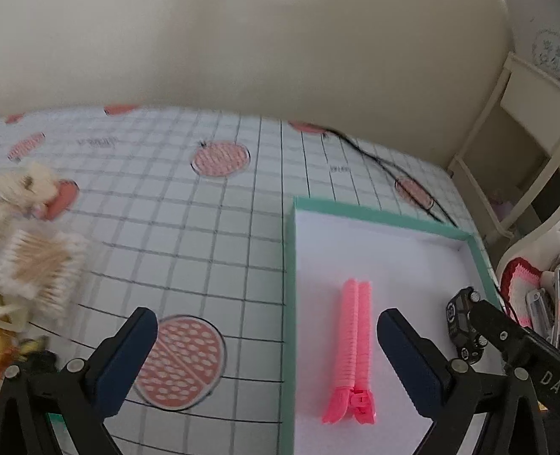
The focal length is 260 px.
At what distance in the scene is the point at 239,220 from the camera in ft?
0.752

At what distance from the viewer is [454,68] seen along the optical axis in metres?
0.325

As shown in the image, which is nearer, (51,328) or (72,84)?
(51,328)

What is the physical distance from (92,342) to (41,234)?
0.091m

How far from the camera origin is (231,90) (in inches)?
15.74

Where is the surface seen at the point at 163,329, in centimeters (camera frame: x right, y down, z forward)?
(-7.9, 7.0, 15.6)

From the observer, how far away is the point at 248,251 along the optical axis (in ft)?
0.693

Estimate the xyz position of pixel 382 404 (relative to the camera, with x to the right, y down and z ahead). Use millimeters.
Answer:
(77, 128, 147)

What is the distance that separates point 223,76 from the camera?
0.379m

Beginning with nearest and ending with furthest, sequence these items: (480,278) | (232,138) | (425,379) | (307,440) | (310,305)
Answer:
(425,379) → (307,440) → (310,305) → (480,278) → (232,138)

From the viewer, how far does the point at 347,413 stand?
14.1 centimetres

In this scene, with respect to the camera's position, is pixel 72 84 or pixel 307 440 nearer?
pixel 307 440

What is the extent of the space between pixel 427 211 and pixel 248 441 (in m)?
0.320

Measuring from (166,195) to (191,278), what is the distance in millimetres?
94

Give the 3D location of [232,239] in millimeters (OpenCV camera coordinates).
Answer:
(-39, 10, 215)

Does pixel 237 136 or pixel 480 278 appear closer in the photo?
pixel 480 278

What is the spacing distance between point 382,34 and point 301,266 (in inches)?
15.21

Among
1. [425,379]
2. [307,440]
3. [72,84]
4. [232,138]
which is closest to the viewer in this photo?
[425,379]

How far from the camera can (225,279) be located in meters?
0.191

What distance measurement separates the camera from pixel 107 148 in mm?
256

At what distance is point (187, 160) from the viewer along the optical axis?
26.7 centimetres

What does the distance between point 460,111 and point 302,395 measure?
1.775 ft

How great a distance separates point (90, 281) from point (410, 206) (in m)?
0.352
